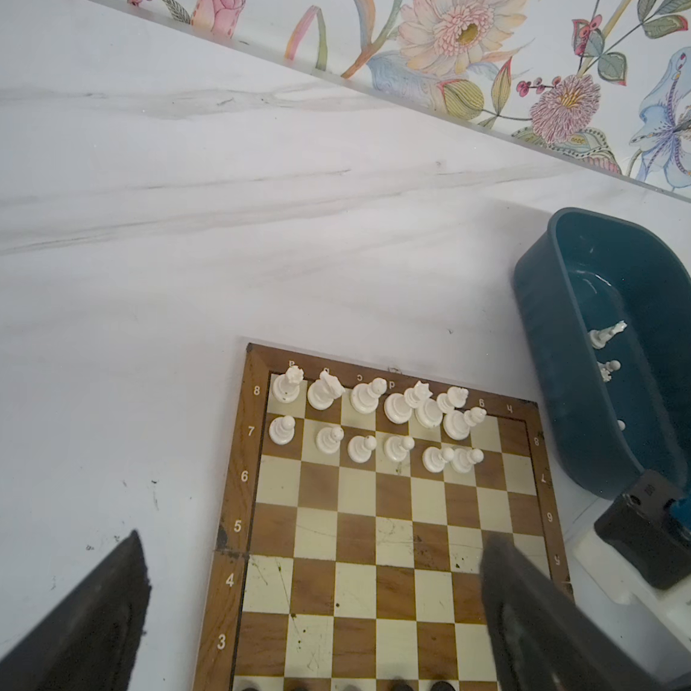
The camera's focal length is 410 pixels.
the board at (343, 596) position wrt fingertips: Right: 2 centimeters, down: 14 centimeters, forward: 8 centimeters.
